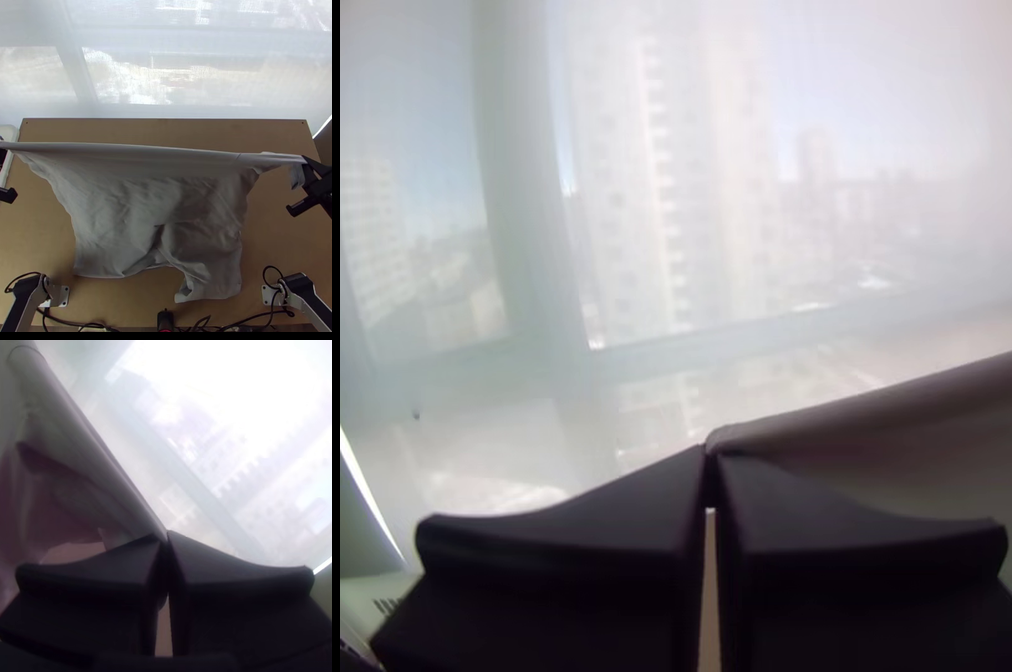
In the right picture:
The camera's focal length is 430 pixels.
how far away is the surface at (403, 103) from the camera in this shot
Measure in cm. 58.3 cm
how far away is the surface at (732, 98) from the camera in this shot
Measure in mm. 678 mm
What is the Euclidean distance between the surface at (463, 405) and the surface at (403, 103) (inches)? 23.1 in
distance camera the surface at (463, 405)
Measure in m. 0.759 m
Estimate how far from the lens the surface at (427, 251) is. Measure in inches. 26.4 in
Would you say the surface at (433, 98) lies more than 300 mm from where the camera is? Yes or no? yes
